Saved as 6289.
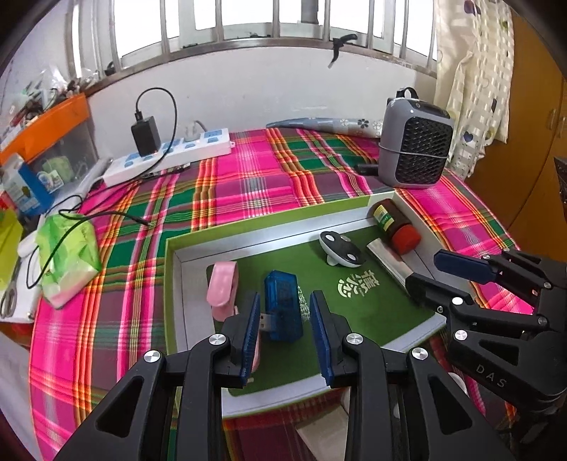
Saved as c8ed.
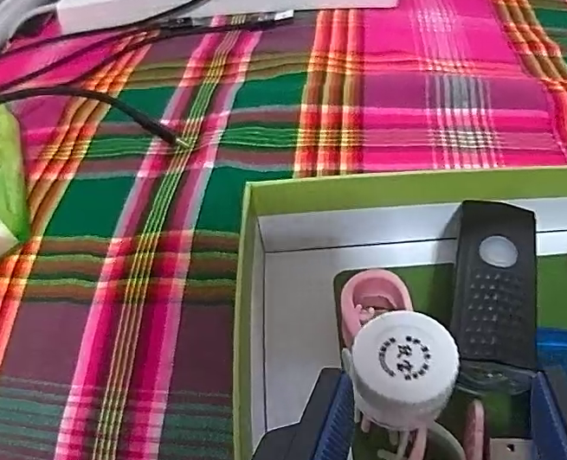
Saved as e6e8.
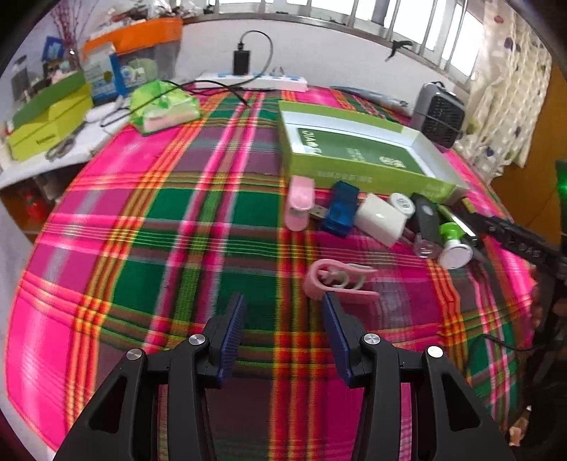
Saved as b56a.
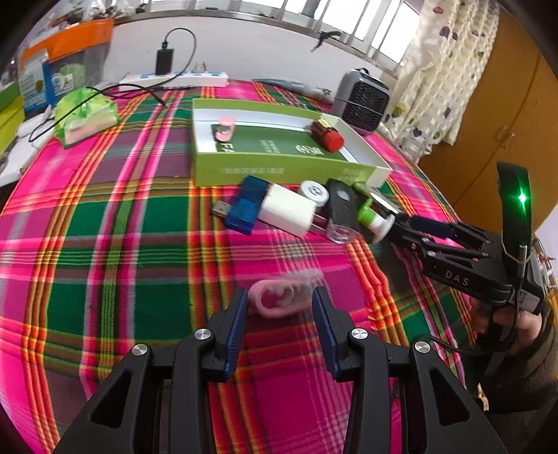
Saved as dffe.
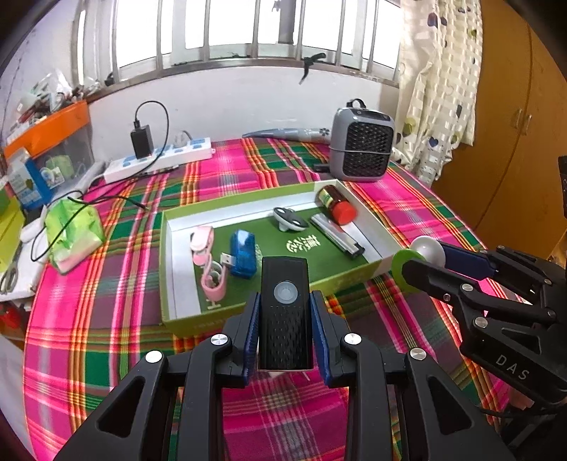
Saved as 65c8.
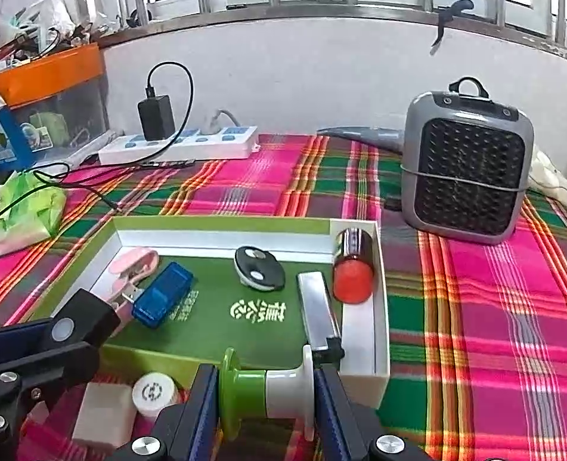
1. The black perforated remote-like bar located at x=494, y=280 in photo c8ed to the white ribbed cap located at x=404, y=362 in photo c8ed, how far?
Around 4.8 centimetres.
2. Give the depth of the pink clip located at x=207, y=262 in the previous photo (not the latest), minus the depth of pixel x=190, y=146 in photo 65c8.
-29.7 centimetres.
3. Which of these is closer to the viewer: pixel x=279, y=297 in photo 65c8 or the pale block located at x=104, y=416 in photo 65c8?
The pale block located at x=104, y=416 in photo 65c8.
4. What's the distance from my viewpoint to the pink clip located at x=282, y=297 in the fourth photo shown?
Around 13.7 centimetres.
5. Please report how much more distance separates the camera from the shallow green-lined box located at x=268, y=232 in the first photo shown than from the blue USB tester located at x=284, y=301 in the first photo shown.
Around 4.9 centimetres.
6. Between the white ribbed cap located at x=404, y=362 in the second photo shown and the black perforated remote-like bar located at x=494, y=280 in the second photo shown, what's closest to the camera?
The white ribbed cap.
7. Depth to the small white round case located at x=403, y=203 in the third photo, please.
Around 17.5 centimetres.
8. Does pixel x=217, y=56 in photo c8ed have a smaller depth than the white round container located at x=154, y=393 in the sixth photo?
No.
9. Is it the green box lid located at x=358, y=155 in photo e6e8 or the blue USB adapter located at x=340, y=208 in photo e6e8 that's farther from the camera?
The green box lid.
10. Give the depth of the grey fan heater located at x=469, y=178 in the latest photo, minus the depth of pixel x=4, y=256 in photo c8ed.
6.6 centimetres.
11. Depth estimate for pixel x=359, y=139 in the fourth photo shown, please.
Around 28.7 centimetres.
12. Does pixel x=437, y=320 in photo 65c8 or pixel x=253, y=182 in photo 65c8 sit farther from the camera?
Pixel x=253, y=182 in photo 65c8.
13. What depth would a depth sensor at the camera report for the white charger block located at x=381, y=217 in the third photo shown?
Around 15.8 centimetres.
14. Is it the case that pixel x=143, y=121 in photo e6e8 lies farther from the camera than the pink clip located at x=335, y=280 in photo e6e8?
Yes.
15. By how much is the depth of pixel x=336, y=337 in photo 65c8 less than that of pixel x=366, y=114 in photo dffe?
6.6 centimetres.
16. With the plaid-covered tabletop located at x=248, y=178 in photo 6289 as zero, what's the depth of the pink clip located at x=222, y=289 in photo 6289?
Around -13.5 centimetres.
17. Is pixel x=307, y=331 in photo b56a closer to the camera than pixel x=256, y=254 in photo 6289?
Yes.
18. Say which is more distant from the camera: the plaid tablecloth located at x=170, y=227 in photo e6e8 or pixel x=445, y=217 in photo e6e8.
Pixel x=445, y=217 in photo e6e8.
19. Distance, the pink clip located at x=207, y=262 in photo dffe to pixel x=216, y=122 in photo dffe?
Around 52.9 centimetres.
